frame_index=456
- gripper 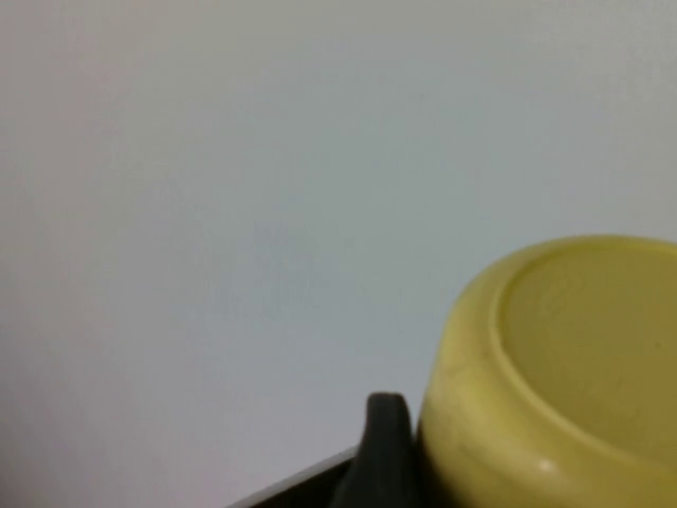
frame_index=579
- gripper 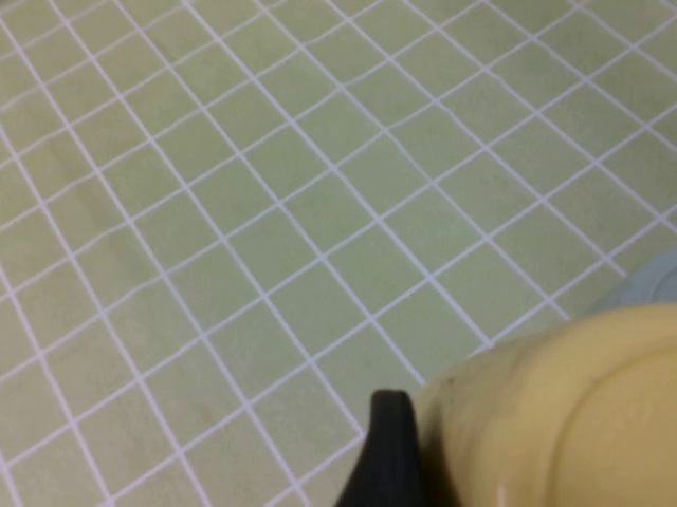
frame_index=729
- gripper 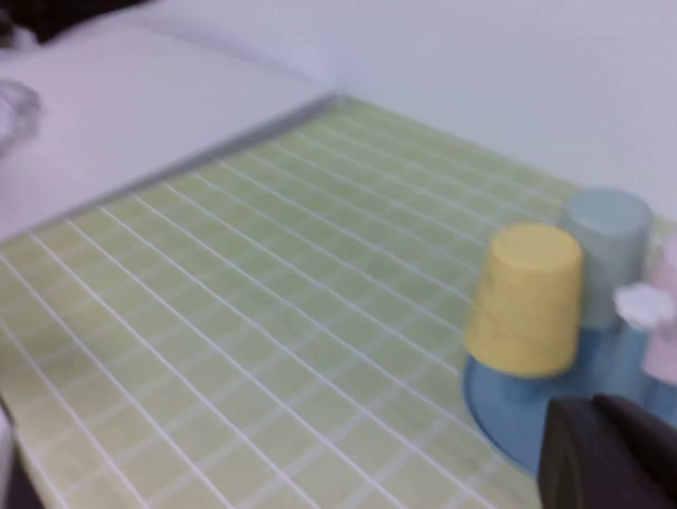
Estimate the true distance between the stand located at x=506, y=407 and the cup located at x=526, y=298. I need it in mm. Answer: approx 114 millimetres
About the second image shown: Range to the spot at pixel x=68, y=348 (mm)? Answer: Depth: 372 millimetres.
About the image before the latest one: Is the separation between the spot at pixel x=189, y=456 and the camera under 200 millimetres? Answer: no
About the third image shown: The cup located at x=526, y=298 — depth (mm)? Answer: The depth is 411 millimetres.
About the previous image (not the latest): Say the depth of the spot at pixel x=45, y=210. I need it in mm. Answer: Looks like 425 millimetres.
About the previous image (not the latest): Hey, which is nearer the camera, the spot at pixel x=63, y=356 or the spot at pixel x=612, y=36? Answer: The spot at pixel x=63, y=356 is closer to the camera.
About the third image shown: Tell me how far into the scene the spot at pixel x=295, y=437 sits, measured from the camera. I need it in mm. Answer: Somewhere near 477 millimetres.
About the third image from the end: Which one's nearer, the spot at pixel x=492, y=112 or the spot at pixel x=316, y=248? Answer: Going with the spot at pixel x=492, y=112.
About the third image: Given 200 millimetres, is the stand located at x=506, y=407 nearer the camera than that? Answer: no
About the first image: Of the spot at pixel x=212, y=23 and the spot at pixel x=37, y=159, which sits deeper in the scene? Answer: The spot at pixel x=37, y=159.
